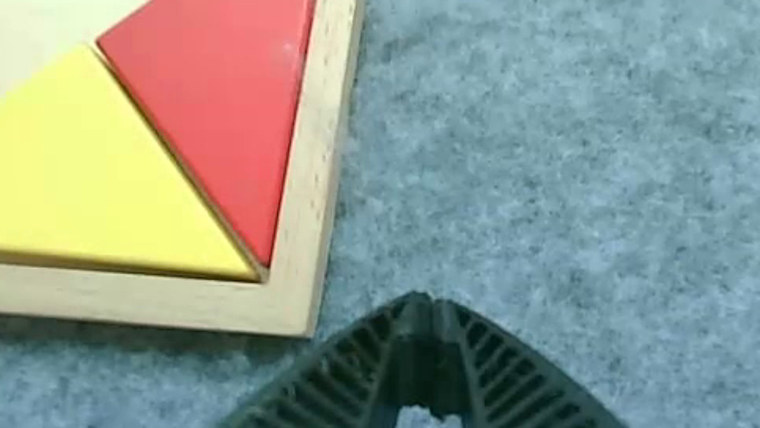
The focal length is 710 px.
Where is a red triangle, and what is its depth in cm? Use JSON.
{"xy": [210, 57], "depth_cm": 15.7}
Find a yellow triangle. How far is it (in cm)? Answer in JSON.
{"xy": [66, 178], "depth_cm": 15.0}
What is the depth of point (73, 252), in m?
0.146
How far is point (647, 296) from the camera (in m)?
0.148
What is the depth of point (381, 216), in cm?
15.5
